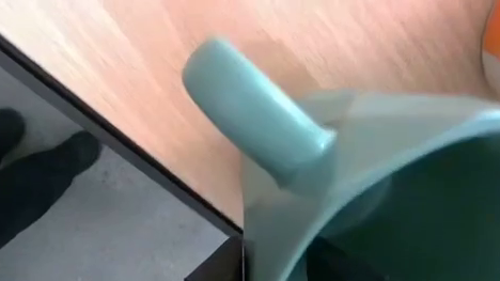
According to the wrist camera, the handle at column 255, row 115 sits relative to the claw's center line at 4.5 cm up.
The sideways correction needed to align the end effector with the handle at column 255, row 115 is 0.8 cm left.
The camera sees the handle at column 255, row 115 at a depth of 7.3 cm.
